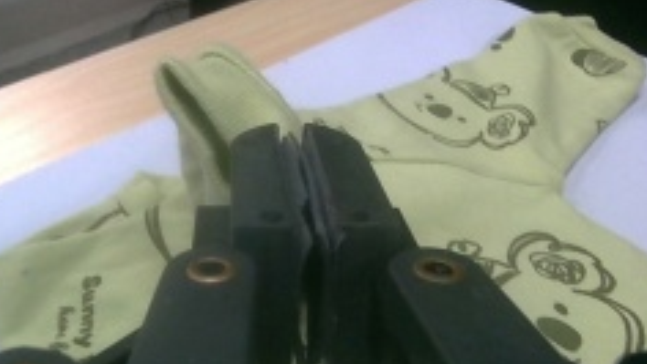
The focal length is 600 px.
1. which is deeper the point at x=396, y=168 or the point at x=9, y=261
(A) the point at x=9, y=261
(B) the point at x=396, y=168
(B) the point at x=396, y=168
2. Tell me the distance between the camera and the point at x=26, y=102.
(A) 0.601 metres
(B) 1.114 metres
(C) 0.324 metres
(C) 0.324 metres
3. Which is nearer in depth, the point at x=355, y=316 or the point at x=97, y=176?
(A) the point at x=97, y=176
(B) the point at x=355, y=316
(B) the point at x=355, y=316
4. Tell me the distance from the viewpoint to the point at x=179, y=324.
(A) 0.019 metres
(B) 0.035 metres
(C) 0.063 metres
(C) 0.063 metres
